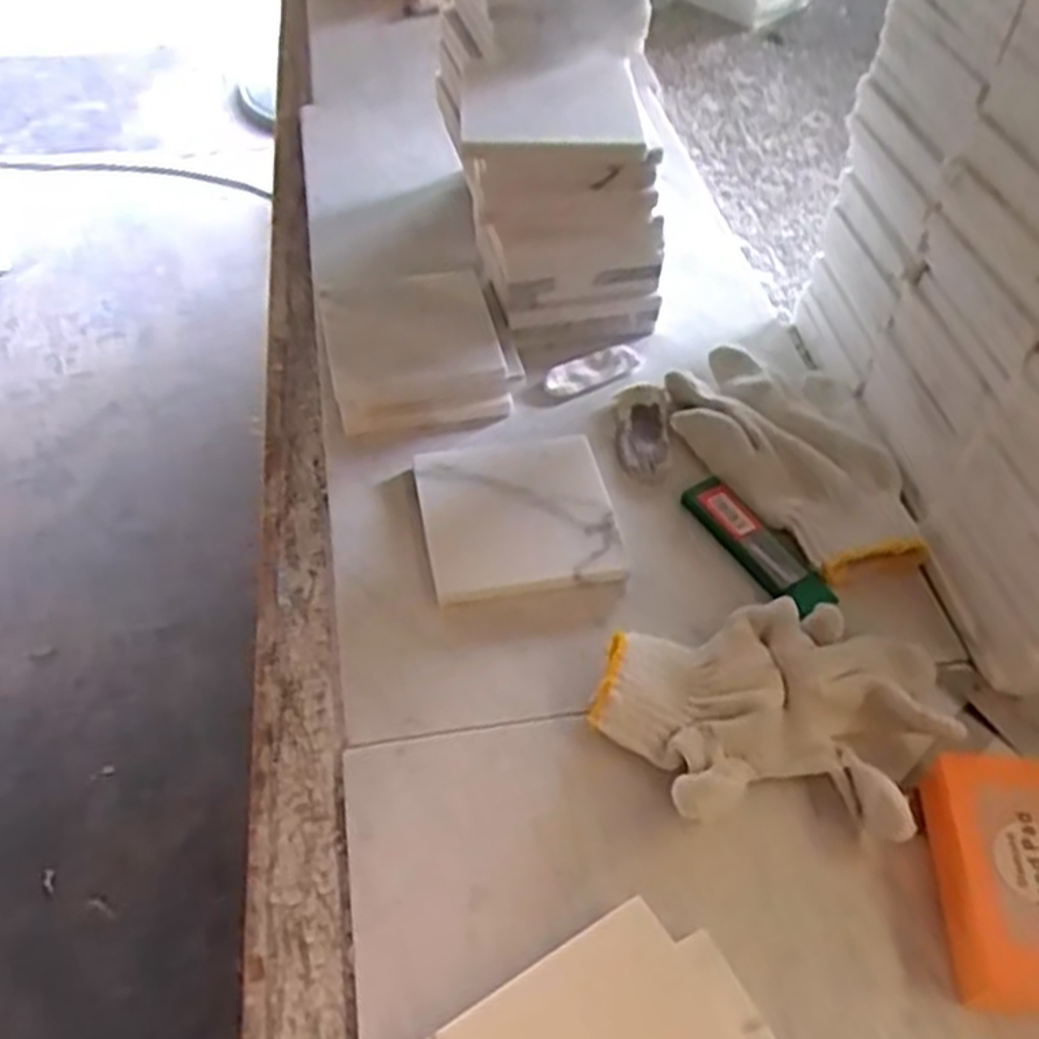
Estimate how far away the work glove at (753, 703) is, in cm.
44.5
